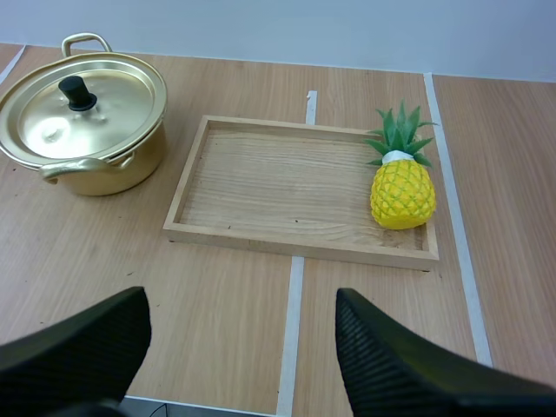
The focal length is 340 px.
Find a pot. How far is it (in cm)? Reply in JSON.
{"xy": [82, 119], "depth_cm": 32.9}
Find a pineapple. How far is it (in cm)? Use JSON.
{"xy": [402, 190], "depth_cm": 29.9}
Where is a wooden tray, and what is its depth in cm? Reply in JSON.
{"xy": [265, 186], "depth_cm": 36.9}
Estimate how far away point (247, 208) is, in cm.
35.3
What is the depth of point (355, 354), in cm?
9.3
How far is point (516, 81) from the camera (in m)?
0.48
